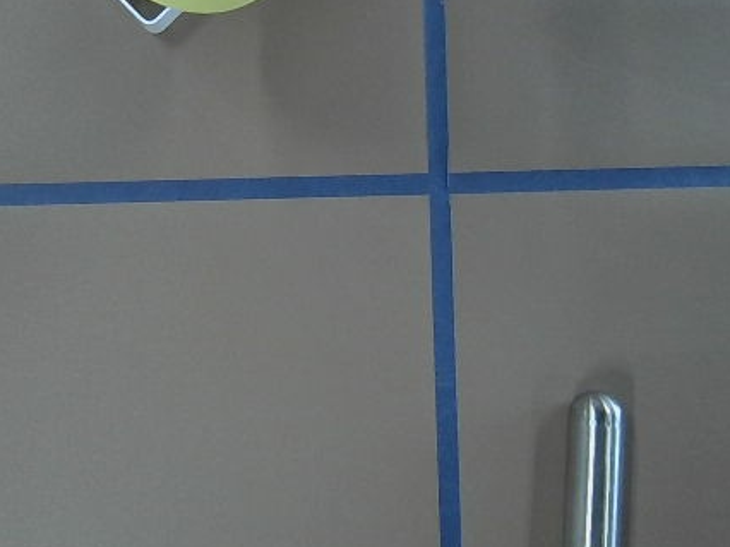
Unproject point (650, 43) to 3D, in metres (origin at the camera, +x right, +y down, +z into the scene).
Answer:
(0.132, -0.107, 0.377)

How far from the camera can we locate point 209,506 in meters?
0.36

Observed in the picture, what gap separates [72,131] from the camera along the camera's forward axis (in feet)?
1.17

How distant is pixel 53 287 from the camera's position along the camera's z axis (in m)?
0.35

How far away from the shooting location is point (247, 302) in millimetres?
362

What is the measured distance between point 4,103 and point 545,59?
248mm

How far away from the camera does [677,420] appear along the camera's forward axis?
37.8cm

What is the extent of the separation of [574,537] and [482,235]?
14.1cm

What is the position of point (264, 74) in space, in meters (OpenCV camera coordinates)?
(-0.046, -0.091, 0.363)

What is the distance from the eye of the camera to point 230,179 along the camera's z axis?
1.187 feet

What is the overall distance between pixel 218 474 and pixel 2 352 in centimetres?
11.2

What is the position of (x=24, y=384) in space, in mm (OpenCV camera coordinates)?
(-154, 51, 354)

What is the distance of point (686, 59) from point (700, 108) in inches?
0.94

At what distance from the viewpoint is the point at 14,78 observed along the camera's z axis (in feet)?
1.16

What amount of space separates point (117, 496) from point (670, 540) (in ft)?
0.84

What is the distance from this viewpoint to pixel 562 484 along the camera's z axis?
1.225 feet

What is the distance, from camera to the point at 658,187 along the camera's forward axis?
1.238 ft

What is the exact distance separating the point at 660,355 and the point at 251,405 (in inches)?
7.52
